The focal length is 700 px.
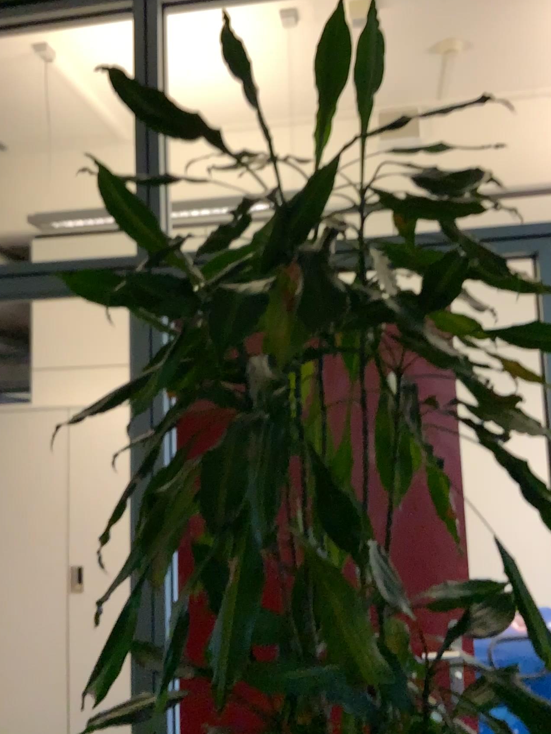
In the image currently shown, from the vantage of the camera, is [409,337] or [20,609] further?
[20,609]

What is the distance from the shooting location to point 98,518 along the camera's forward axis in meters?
3.56

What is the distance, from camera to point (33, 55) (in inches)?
133

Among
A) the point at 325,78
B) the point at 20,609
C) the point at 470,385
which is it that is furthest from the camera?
the point at 20,609

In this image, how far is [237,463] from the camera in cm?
86

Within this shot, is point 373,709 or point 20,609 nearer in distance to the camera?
point 373,709

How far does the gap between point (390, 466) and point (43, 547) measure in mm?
2784

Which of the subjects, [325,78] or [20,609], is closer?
[325,78]

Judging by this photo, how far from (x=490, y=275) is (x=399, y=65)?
2913 mm

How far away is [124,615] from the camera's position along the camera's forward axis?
901mm

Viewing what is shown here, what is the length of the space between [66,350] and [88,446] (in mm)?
880

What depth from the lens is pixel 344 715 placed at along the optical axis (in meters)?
1.08

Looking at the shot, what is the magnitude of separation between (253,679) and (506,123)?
3666 mm

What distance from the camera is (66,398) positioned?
12.7ft

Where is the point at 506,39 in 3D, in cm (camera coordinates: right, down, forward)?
(113, -160, 337)

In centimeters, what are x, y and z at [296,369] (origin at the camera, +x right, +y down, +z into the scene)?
(3, 0, 101)

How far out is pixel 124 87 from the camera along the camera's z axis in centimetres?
91

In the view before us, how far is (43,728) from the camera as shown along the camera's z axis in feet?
11.6

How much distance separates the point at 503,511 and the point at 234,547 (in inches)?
128

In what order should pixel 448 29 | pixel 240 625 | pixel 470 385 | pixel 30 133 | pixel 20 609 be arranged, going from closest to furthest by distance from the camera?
pixel 240 625 → pixel 470 385 → pixel 448 29 → pixel 20 609 → pixel 30 133

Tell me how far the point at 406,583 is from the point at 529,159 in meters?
2.79

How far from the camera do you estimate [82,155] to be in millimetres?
4202

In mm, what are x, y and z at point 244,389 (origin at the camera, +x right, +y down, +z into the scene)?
(-46, 32, 1013)
